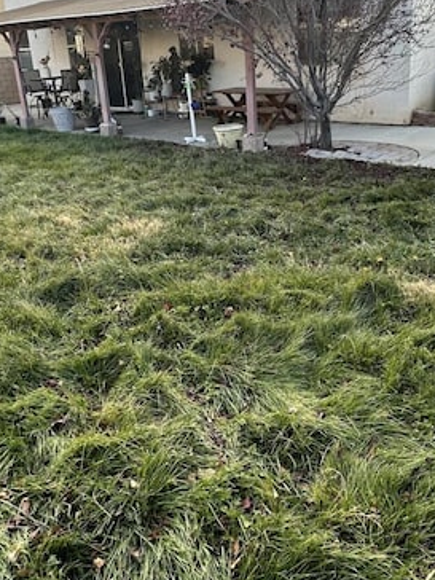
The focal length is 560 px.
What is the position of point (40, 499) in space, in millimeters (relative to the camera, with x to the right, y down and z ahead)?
(-680, 794, 2340)

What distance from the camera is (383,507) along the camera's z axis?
2161 mm

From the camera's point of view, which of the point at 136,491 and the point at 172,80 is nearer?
the point at 136,491

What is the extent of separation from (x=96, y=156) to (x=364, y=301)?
6.08 meters

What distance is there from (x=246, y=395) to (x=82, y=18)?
882cm

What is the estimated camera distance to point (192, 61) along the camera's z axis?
39.9 feet

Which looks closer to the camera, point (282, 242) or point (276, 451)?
point (276, 451)

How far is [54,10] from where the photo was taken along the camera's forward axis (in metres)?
12.2

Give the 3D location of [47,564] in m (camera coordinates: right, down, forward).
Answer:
(-0.57, 0.91, 2.06)

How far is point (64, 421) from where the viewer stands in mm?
2744

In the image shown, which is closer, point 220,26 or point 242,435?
point 242,435

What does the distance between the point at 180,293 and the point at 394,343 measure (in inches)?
57.1

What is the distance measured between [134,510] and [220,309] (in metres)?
1.64

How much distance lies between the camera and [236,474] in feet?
7.73

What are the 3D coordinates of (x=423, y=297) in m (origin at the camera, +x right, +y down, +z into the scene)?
(1.35, 0.02, 3.58)

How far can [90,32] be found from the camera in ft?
32.8

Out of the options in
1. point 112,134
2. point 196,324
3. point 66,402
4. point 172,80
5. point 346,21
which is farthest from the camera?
point 172,80

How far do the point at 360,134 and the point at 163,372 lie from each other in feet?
24.9

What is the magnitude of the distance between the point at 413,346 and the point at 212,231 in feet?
7.88

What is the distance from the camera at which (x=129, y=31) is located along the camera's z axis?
13.9 meters

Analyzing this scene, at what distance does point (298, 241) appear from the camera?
4697 mm

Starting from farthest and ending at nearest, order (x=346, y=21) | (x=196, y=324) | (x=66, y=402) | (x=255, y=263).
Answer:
1. (x=346, y=21)
2. (x=255, y=263)
3. (x=196, y=324)
4. (x=66, y=402)

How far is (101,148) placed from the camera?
9.24m
